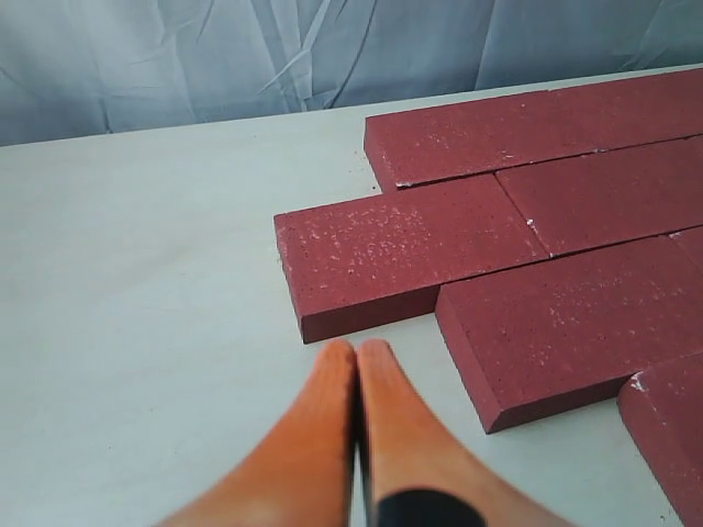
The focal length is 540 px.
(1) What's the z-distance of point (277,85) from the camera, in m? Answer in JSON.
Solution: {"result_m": 0.726}
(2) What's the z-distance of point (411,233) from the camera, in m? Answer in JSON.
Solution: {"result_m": 0.520}
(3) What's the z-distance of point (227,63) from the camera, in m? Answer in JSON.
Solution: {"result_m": 0.686}
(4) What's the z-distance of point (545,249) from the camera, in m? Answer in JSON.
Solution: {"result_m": 0.512}
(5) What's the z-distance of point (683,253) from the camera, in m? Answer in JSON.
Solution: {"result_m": 0.516}
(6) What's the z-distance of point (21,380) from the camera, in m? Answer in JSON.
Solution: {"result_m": 0.464}
